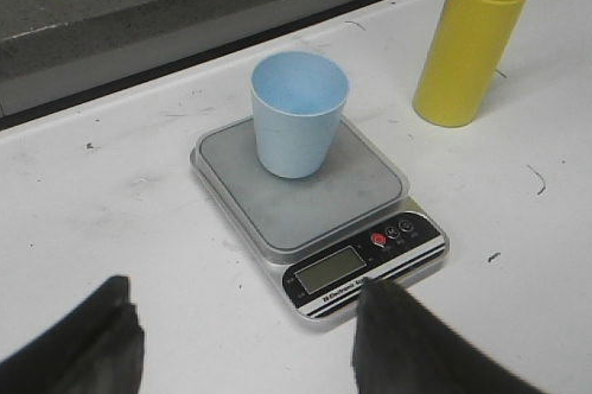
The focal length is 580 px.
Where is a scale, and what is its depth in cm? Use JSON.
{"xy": [337, 228], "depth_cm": 45.5}
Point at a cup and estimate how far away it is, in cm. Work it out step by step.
Location: (299, 89)
Edge pixels: (300, 51), (300, 177)
Span in pixels = 177 − 51 = 126 px
True span ≈ 10.0 cm
Depth = focal length × true span ÷ span in pixels = 580 × 10.0 ÷ 126 = 46.0 cm
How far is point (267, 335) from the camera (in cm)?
43.0
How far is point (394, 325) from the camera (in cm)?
10.0
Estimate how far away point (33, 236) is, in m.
0.481
